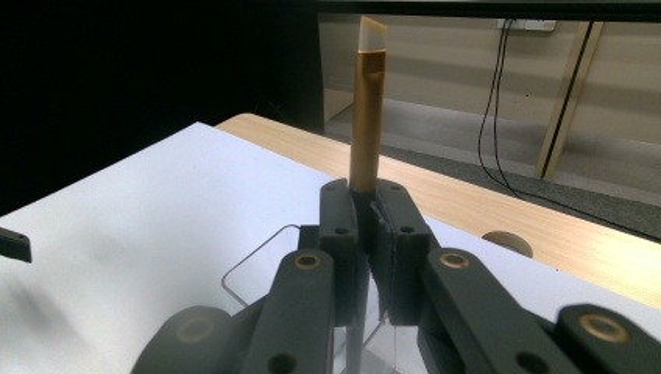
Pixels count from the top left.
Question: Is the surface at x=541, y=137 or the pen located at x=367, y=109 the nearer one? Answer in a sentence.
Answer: In the comparison between the surface at x=541, y=137 and the pen located at x=367, y=109, the closer to the camera is the pen located at x=367, y=109.

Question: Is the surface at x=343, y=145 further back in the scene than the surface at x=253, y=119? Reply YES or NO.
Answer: NO.

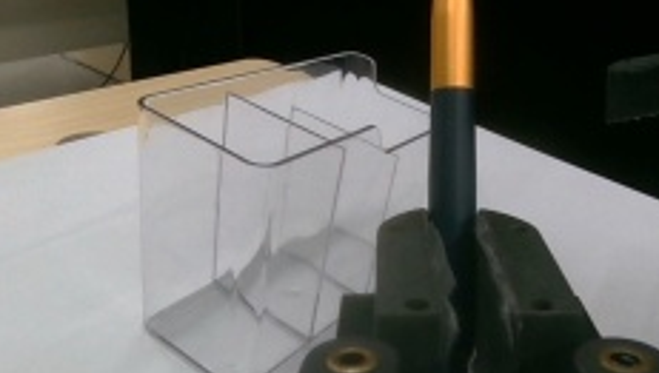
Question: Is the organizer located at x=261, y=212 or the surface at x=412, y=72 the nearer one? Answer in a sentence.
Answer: In the comparison between the organizer located at x=261, y=212 and the surface at x=412, y=72, the closer to the camera is the organizer located at x=261, y=212.

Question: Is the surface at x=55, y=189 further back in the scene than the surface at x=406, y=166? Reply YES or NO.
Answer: YES.

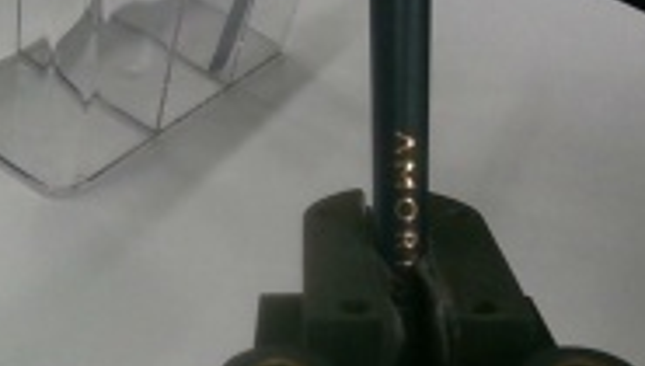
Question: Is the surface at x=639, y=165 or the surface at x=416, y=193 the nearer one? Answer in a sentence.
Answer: In the comparison between the surface at x=639, y=165 and the surface at x=416, y=193, the closer to the camera is the surface at x=416, y=193.

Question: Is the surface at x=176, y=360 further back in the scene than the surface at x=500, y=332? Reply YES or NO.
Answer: YES.

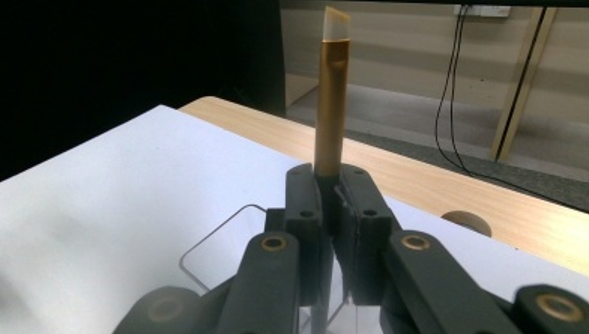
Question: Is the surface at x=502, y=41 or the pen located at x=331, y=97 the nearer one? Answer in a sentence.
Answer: In the comparison between the surface at x=502, y=41 and the pen located at x=331, y=97, the closer to the camera is the pen located at x=331, y=97.

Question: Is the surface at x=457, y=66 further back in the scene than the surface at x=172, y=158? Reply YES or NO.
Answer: YES.

